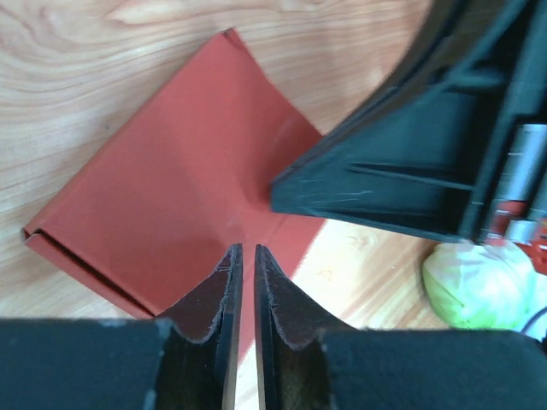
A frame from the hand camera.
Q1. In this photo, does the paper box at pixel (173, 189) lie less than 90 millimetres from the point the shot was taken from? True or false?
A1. False

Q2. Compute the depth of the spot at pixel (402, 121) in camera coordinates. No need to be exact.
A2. 143 millimetres

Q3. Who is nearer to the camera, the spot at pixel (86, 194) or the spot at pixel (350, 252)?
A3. The spot at pixel (86, 194)

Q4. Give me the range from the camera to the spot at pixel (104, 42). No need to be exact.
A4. 162 millimetres

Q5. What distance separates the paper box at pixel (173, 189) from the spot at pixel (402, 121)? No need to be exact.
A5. 93 millimetres

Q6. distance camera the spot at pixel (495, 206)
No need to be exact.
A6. 141 millimetres

